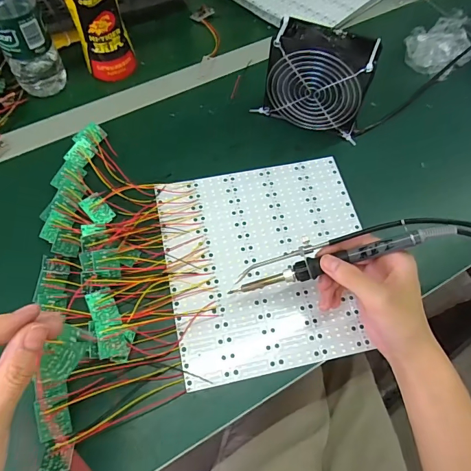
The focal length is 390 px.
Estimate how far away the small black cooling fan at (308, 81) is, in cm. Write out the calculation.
Edge pixels: (270, 44), (374, 76)
Real size: about 13.3 cm
Size in pixels = sqrt((374 - 270)^2 + (76 - 44)^2) = 109 px
Depth = focal length * real size / size in pixels = 390 * 13.3 / 109 = 47.6 cm
